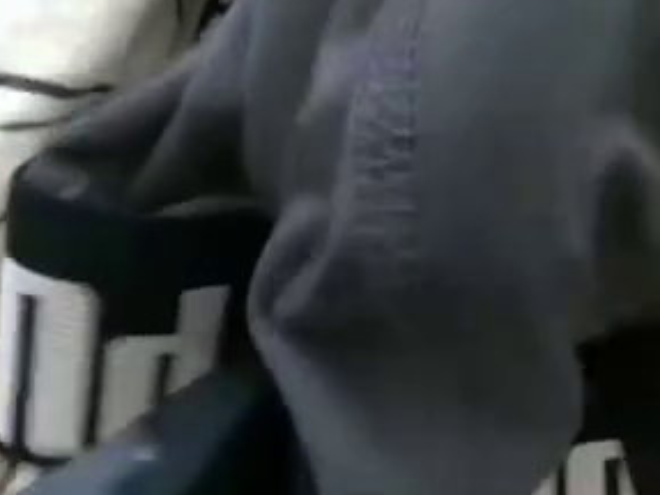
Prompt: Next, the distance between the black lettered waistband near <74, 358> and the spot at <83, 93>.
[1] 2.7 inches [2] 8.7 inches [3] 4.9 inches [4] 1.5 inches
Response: [4] 1.5 inches

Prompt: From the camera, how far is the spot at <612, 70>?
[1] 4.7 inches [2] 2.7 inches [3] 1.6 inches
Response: [2] 2.7 inches

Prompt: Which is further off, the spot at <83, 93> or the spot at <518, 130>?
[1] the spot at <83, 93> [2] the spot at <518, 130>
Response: [1] the spot at <83, 93>

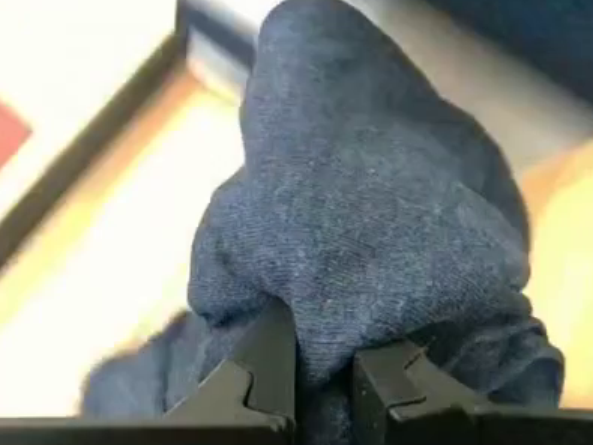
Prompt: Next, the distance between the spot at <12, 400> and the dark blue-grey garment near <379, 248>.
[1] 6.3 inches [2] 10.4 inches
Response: [2] 10.4 inches

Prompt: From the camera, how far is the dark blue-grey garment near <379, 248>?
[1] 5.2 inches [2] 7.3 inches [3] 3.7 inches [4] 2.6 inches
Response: [3] 3.7 inches

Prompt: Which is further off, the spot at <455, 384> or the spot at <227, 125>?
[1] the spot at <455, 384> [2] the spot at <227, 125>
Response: [2] the spot at <227, 125>

